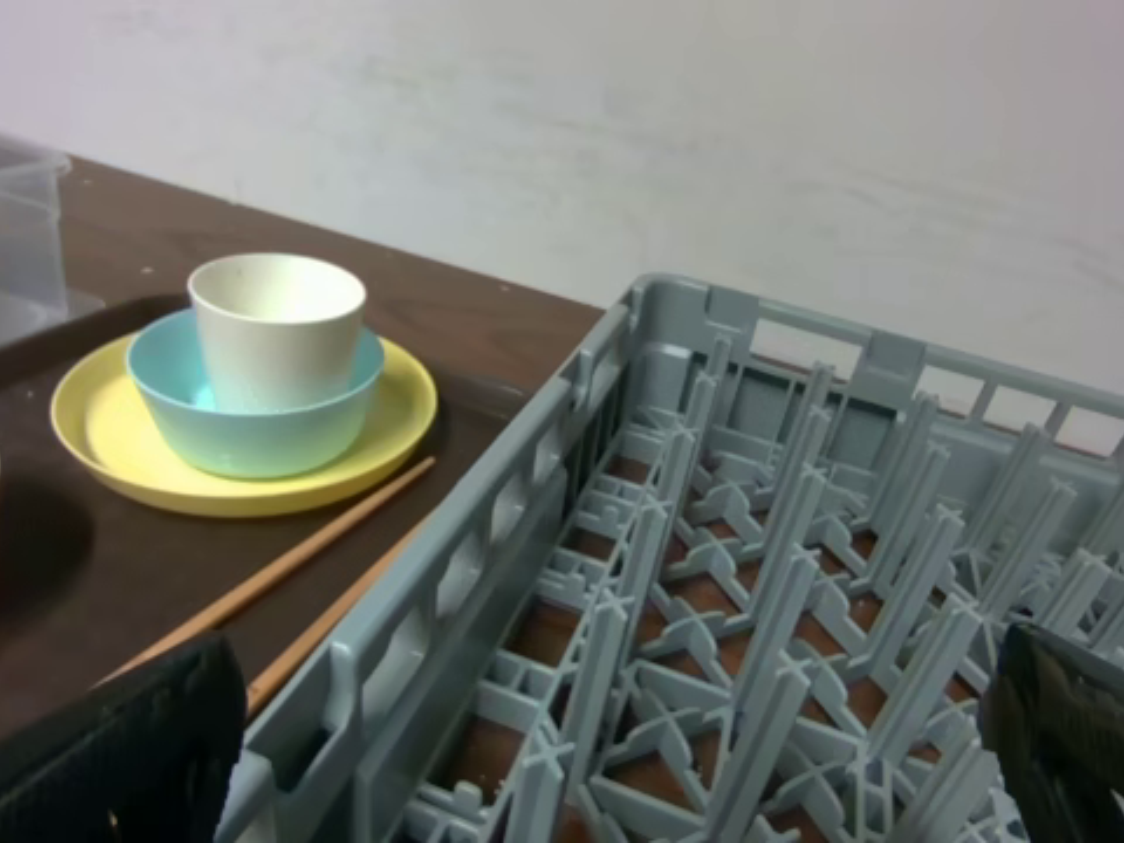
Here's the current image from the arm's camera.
Q1. How wide is the small white cup near 277,303 where the fingers would close on it?
A1. about 0.068 m

Q2. Give an estimate of the distance between the light blue bowl near 277,443 and the small white cup near 277,303.
A2. about 0.073 m

